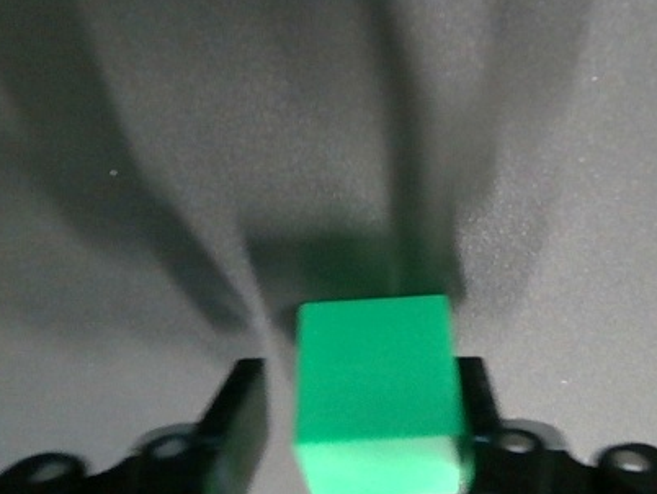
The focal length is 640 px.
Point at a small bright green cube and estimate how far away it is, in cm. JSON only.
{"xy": [379, 396], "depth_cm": 13.2}
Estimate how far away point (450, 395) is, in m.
0.133
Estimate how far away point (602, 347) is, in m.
0.171
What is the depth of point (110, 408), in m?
0.178
